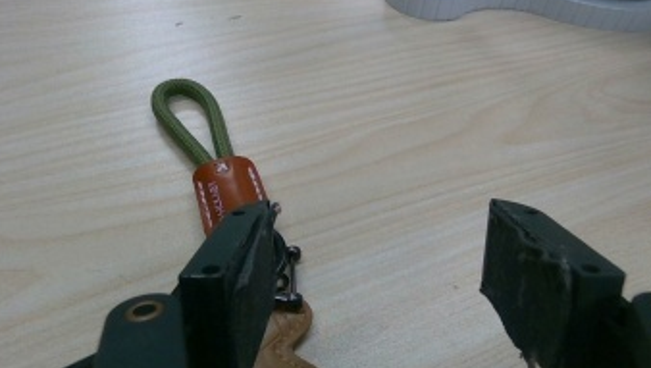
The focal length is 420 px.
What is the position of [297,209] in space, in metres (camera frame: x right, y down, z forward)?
(-0.011, 0.010, 0.166)

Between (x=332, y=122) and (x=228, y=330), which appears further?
(x=332, y=122)

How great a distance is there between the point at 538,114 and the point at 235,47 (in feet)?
0.56

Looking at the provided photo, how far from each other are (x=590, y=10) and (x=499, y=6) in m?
0.06

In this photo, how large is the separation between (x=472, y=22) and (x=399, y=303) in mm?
219

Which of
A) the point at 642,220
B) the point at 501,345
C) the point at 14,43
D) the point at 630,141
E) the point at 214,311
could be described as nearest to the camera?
the point at 214,311

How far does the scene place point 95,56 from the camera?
0.23 metres

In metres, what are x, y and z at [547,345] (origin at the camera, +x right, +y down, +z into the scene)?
(0.040, 0.029, 0.072)

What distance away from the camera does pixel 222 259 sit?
72mm

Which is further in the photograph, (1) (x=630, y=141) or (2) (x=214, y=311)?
(1) (x=630, y=141)

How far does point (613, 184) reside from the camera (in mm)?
186

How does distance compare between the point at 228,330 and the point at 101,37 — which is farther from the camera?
the point at 101,37

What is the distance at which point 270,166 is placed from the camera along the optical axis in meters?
0.18

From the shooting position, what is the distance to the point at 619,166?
19.5cm

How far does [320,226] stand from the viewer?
16.1cm

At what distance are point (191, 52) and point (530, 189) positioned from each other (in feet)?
0.61

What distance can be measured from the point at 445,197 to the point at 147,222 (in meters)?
0.12

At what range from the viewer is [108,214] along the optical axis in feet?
0.52

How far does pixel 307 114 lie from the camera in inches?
8.07

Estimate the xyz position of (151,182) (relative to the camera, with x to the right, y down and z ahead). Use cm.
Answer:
(-7.0, -0.1, 17.1)

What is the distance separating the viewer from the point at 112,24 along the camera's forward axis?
0.25 metres

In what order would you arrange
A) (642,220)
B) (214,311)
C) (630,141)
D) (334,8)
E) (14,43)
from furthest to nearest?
(334,8), (14,43), (630,141), (642,220), (214,311)

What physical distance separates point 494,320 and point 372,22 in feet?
0.67
